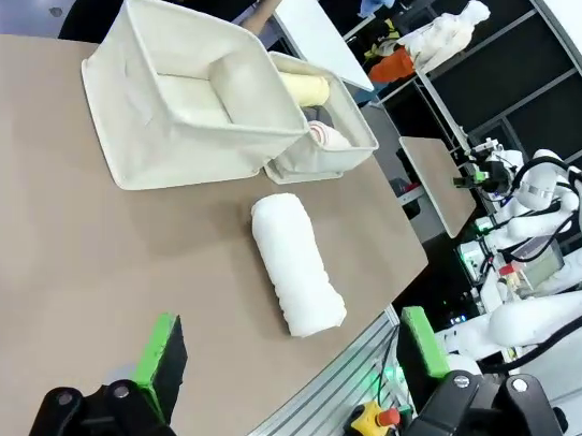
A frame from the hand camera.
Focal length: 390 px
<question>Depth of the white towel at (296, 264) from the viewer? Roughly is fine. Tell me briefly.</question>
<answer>From the lens, the white towel at (296, 264) is about 53 centimetres away.</answer>
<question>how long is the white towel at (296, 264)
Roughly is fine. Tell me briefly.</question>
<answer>From one end to the other, the white towel at (296, 264) is roughly 20 centimetres.</answer>
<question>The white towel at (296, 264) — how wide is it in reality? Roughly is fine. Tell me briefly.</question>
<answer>The width across the white towel at (296, 264) works out to 8 centimetres.</answer>
